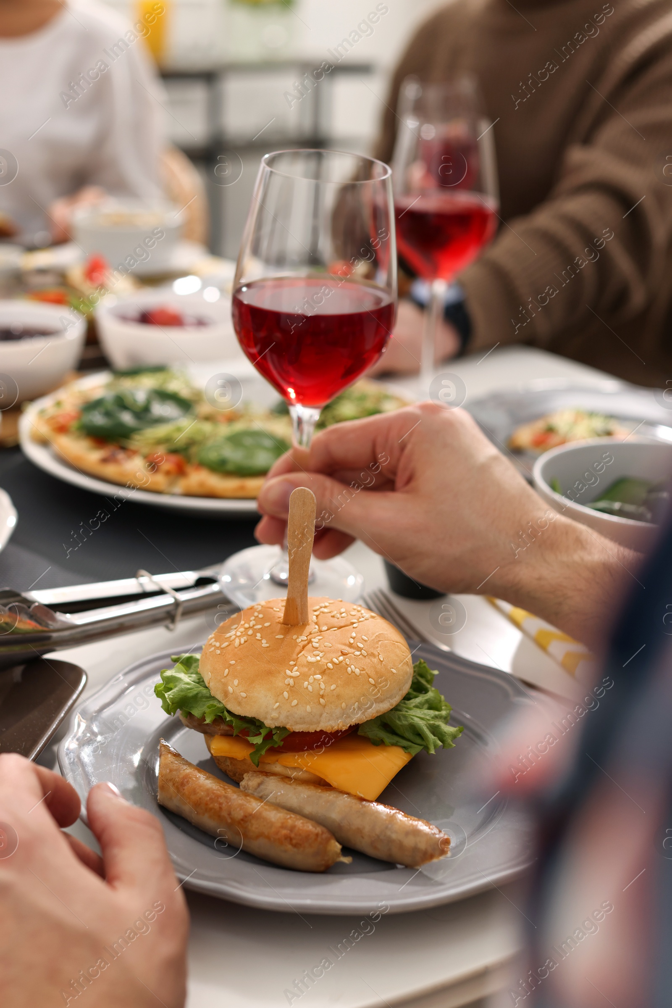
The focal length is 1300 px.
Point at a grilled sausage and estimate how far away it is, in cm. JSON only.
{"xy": [355, 819], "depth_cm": 61.0}
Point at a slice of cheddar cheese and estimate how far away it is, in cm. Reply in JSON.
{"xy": [332, 761], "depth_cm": 63.9}
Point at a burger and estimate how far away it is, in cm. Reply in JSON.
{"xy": [309, 698], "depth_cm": 63.9}
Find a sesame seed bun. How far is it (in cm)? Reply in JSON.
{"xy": [308, 665], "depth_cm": 65.2}
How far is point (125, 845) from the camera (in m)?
0.572
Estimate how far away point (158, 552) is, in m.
0.935
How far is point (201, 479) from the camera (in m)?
0.977
